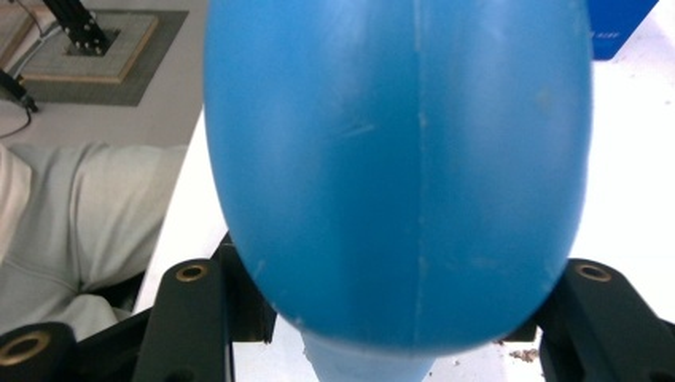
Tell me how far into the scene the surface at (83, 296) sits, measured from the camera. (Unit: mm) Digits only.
398
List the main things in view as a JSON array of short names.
["large rounded blue object", "black gripper fingers", "white surface", "person's leg in pale trousers", "grey floor", "dark blue item at the top right"]
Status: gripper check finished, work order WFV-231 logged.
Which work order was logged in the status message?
The work order logged was WFV-231.
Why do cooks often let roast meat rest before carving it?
Resting helps the meat hold on to its juices when it is cut.
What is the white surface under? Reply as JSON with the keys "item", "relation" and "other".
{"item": "white surface", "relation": "under", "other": "large blue object"}
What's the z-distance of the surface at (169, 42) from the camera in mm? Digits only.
1439
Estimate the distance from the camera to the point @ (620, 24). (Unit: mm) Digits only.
298
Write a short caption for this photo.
Smooth blue object between black gripper fingers
